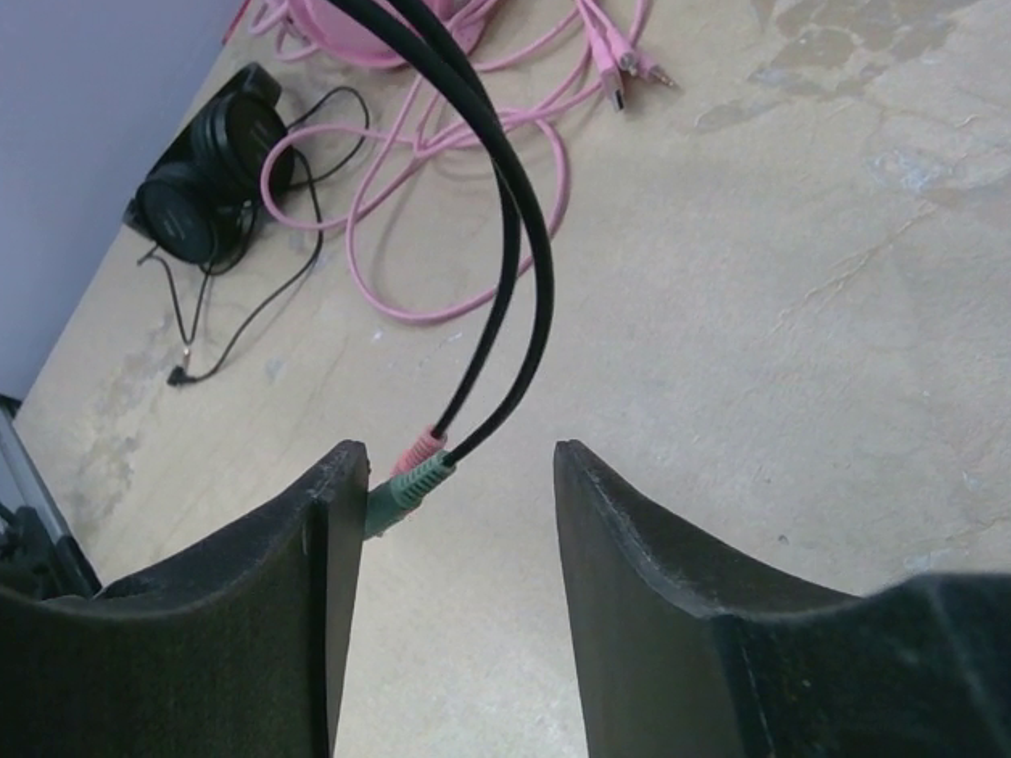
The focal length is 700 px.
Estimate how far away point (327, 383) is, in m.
0.383
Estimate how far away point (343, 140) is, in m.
0.462
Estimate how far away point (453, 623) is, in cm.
28.1
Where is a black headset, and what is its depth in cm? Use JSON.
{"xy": [195, 206], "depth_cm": 45.7}
